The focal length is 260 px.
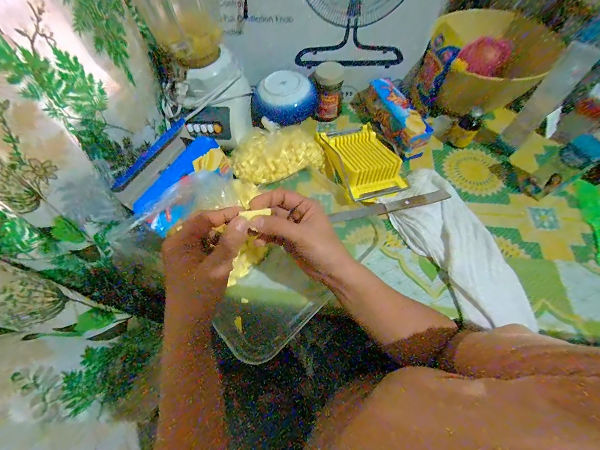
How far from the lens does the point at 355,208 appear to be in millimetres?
472

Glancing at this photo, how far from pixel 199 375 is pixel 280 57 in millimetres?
584

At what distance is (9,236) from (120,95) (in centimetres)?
25.1

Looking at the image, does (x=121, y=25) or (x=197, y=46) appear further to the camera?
(x=197, y=46)

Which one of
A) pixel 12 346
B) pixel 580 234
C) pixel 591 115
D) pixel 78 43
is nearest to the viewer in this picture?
pixel 12 346

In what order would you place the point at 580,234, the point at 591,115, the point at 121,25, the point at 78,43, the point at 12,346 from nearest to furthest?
the point at 12,346
the point at 78,43
the point at 121,25
the point at 580,234
the point at 591,115

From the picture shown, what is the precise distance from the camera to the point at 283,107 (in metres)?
0.536

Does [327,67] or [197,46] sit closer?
[197,46]

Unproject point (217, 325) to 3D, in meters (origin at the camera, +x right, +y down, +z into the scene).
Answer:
(-0.119, 0.146, 0.379)

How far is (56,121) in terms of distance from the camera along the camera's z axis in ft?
0.879

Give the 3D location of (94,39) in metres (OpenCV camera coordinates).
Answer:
(-0.266, -0.240, 0.337)

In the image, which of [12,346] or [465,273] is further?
[465,273]

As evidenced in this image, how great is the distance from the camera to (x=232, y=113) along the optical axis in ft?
1.627

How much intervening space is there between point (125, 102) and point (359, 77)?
467mm

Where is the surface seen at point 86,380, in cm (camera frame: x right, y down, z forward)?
(-26.2, 19.0, 31.9)

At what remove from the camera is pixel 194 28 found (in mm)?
452

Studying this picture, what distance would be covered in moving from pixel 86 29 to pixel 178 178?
20.6 cm

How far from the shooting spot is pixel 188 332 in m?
0.363

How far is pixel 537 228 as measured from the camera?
0.464 meters

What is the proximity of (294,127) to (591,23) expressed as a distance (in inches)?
17.00

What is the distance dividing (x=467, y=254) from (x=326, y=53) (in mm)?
460

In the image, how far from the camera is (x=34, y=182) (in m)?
0.279

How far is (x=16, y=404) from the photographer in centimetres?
25.4
